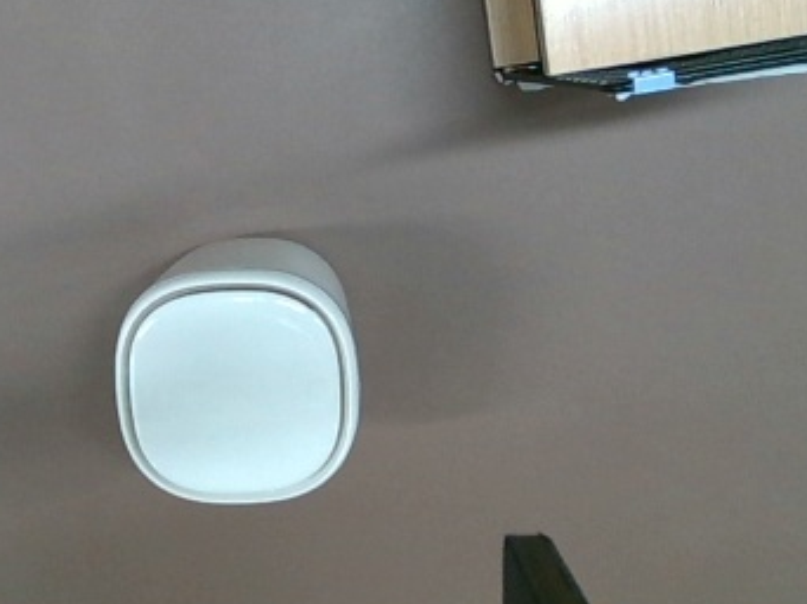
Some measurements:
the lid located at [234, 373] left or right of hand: left
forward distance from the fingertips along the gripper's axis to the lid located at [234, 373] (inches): 13.0
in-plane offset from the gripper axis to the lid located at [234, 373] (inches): left by 1.1, down by 2.9
